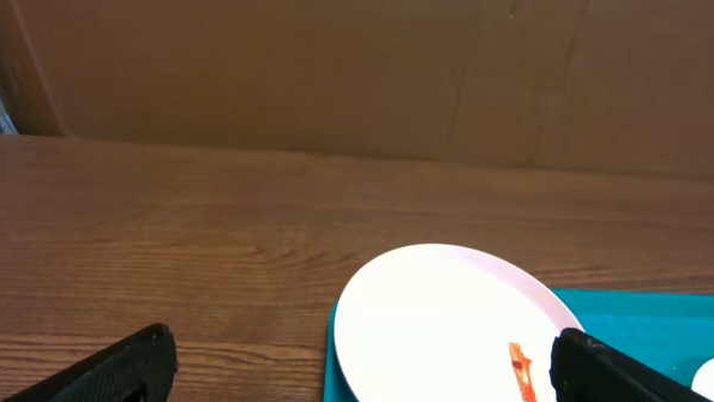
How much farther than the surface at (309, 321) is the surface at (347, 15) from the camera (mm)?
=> about 200 millimeters
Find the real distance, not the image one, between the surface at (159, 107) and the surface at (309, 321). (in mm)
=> about 448 millimeters
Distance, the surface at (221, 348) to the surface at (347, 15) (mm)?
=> about 433 millimeters
